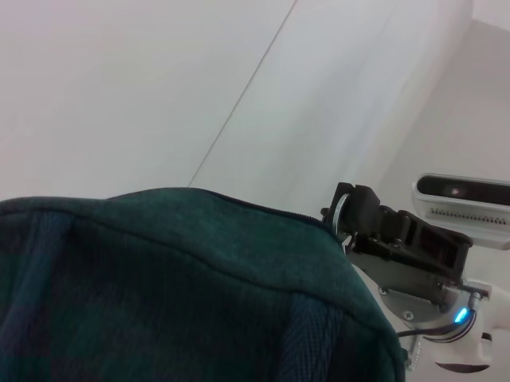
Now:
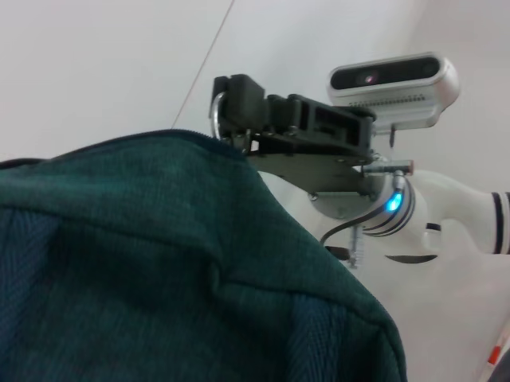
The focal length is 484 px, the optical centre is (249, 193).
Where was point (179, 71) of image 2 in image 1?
[218, 110]
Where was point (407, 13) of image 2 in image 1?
[440, 59]
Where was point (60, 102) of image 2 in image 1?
[105, 137]
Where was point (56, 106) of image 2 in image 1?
[101, 141]
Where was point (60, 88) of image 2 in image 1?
[106, 125]
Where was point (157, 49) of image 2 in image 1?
[199, 90]
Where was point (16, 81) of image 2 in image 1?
[66, 117]
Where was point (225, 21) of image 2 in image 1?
[266, 64]
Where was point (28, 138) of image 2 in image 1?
[71, 170]
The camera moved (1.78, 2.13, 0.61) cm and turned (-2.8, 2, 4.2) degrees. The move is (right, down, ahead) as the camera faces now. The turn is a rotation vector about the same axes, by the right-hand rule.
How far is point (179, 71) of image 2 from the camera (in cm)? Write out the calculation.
Match in image 1: (218, 110)
Lens distortion: small
With the camera's turn undone = (218, 110) rotated by (2.8, -2, -4.2) degrees = (194, 88)
Disparity in y = 88 - 71 = 17 px
Pixels from centre = 88 - 193 = -105 px
Depth = (focal length * move down - pixels from centre * move ahead) / disparity = (484 * 2.13 - (-105) * 0.61) / 17 = (1030.92 - (-64.05)) / 17 = 1094.97 / 17 = 64.4 cm
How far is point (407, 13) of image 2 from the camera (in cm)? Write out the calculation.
Match in image 1: (440, 59)
Lens distortion: small
With the camera's turn undone = (440, 59) rotated by (2.8, -2, -4.2) degrees = (412, 22)
Disparity in y = 22 - 13 = 9 px, too small to triangulate
Estimated depth ~ 148.7 cm
